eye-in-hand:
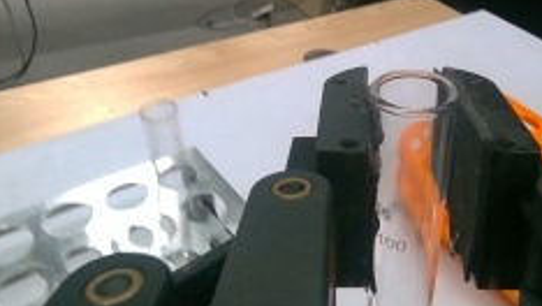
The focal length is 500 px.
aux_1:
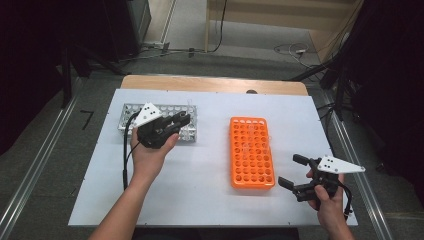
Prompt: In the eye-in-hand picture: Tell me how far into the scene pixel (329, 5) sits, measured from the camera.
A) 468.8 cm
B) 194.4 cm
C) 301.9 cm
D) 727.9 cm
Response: B

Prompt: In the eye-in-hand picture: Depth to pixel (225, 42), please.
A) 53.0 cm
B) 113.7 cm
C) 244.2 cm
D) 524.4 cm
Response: A

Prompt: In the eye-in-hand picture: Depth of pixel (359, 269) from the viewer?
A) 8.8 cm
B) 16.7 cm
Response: A

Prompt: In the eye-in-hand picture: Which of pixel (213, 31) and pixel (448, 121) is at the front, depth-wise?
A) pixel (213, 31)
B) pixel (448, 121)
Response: B

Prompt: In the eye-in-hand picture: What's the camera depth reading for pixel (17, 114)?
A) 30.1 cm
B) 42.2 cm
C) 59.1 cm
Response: B

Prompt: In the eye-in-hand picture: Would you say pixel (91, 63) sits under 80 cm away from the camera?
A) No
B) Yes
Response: A

